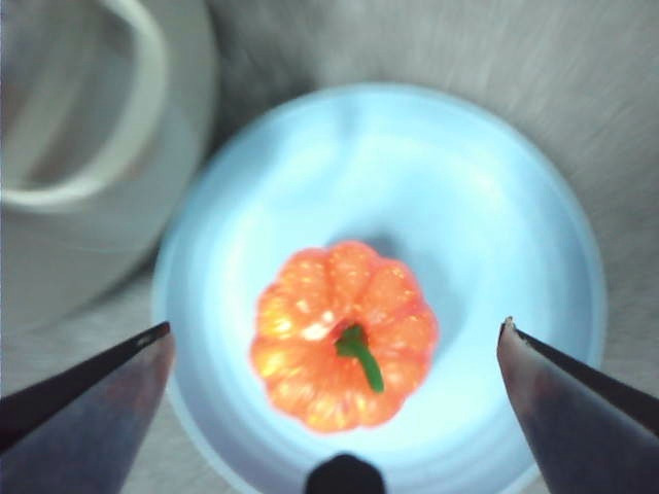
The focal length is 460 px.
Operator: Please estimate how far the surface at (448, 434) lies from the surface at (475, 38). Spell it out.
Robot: twenty centimetres
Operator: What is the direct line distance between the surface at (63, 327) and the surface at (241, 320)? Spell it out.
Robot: ten centimetres
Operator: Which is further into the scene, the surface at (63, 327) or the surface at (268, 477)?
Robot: the surface at (63, 327)
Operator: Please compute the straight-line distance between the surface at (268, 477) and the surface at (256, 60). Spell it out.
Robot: twenty-one centimetres
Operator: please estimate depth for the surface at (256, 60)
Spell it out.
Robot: twenty-five centimetres
